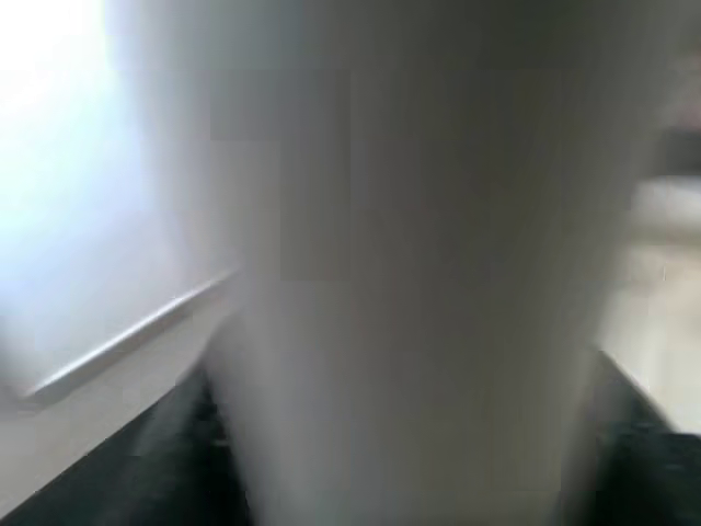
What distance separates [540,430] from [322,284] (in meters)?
0.037

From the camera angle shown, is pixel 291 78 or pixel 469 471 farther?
pixel 469 471

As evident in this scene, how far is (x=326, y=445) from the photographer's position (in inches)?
2.53

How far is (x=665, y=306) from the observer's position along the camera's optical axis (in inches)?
9.90

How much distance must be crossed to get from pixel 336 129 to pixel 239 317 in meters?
0.028

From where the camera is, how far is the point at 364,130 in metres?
0.044

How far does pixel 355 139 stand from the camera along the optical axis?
0.045 m

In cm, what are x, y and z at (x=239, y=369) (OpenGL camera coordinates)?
(-1.7, -1.6, -6.5)

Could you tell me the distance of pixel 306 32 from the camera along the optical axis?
0.138 feet

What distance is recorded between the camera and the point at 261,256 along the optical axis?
0.053 m

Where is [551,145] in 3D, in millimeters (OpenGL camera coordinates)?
(20, 11, -44)

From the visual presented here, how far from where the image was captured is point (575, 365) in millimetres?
58

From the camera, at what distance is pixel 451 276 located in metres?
0.050

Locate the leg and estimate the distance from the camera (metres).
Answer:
(416, 274), 0.050 metres

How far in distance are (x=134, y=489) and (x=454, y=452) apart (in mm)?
41

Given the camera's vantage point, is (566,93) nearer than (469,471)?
Yes

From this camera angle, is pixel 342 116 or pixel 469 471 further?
pixel 469 471
